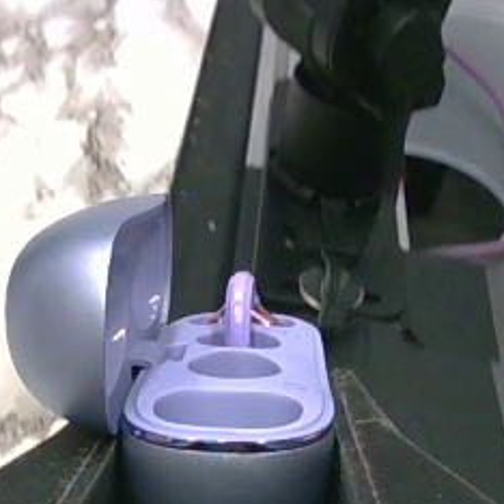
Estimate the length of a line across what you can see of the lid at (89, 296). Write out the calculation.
Physical size: about 2.7 cm
Edge pixels: (89, 210), (89, 427)
Size in the image = 427 - 210 = 217 px
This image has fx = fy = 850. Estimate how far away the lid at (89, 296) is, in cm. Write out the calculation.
Depth = focal length * physical size / size in the image = 850 * 2.7 / 217 = 10.6 cm
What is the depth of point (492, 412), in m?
0.35
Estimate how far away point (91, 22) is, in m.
0.55
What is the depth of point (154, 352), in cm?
12.3
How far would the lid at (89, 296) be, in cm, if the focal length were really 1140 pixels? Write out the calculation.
Depth = focal length * physical size / size in the image = 1140 * 2.7 / 217 = 14.2 cm
